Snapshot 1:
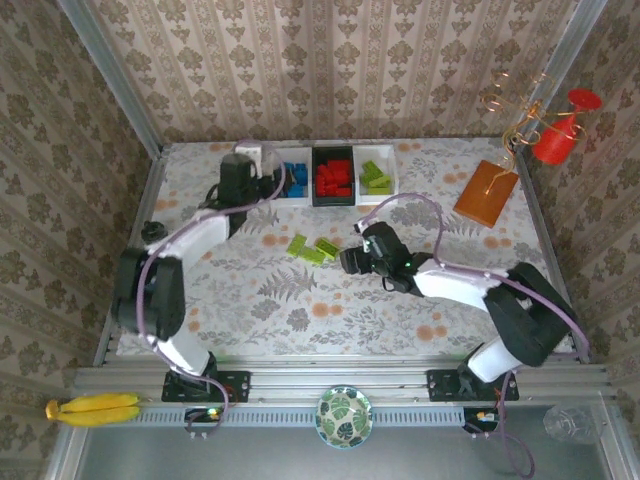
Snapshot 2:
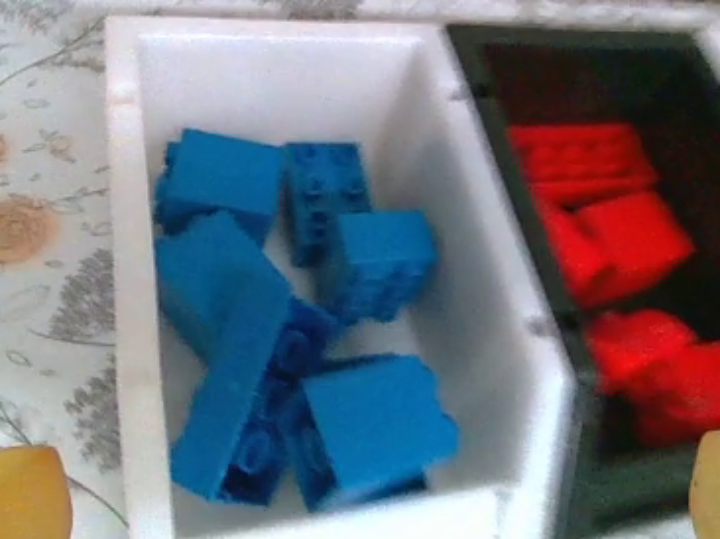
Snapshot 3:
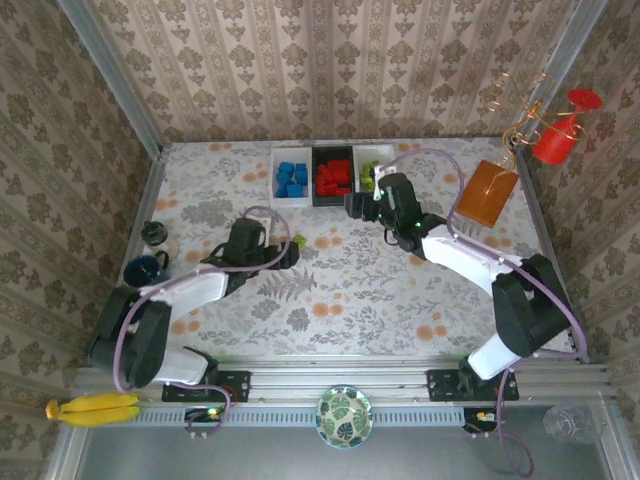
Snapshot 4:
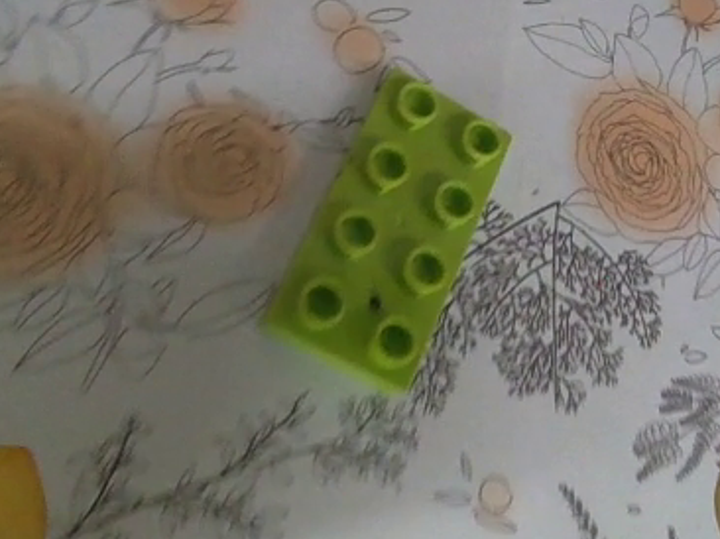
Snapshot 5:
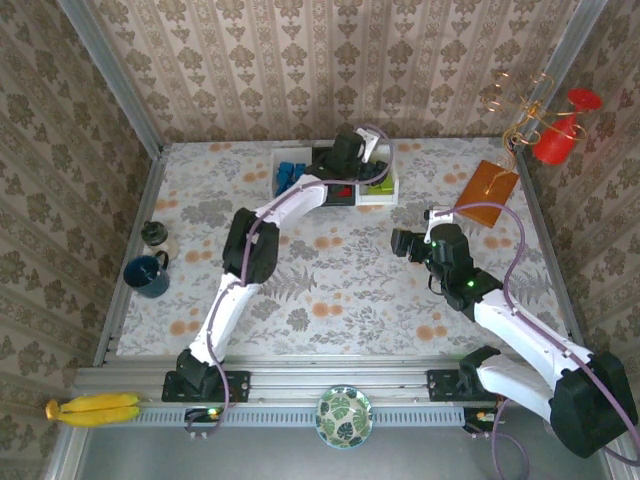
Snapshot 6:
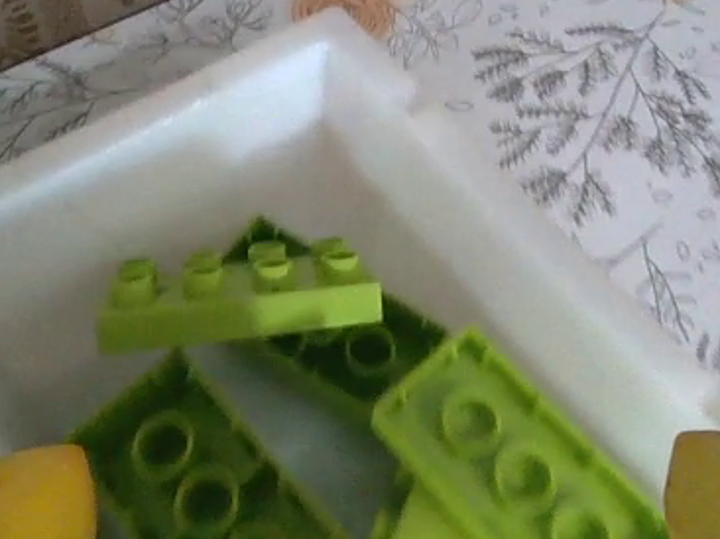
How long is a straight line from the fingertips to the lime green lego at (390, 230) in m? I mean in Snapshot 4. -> ~0.069 m
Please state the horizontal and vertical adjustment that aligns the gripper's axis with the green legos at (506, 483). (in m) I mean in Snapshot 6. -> right 0.028 m, down 0.053 m
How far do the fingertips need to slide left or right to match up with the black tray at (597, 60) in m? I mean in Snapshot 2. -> right 0.092 m
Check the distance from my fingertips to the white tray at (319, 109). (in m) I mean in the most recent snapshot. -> ~0.118 m
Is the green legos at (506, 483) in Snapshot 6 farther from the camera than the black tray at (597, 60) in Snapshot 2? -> nope
